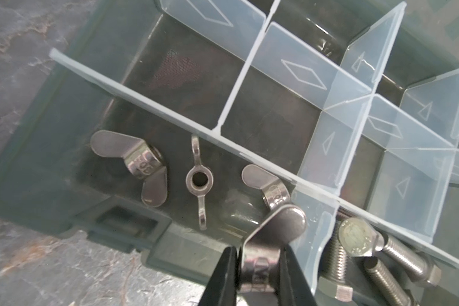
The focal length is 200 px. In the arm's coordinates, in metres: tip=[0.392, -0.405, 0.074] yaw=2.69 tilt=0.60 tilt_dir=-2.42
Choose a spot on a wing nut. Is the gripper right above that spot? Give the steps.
Wing nut: at (269, 248)
Going straight down, the gripper lands at: (254, 260)
Error right in the image ≈ 0.002 m
Error up in the image ≈ 0.009 m
Image right, in the arm's axes = (cos(yaw), sin(yaw)) = (cos(2.69), sin(2.69)) = (-0.900, 0.436)
Image up, in the arm's axes = (-sin(yaw), cos(yaw)) = (-0.436, -0.900)
Move = error right × image right + error up × image up = 0.002 × (-0.900, 0.436) + 0.009 × (-0.436, -0.900) = (-0.006, -0.007) m
Goal = tip + move = (0.392, -0.405) + (-0.006, -0.007) = (0.386, -0.412) m
Distance to move = √((-0.006)² + (-0.007)²) = 0.009 m
Lined up (within 0.02 m)? 0.009 < 0.02, so yes
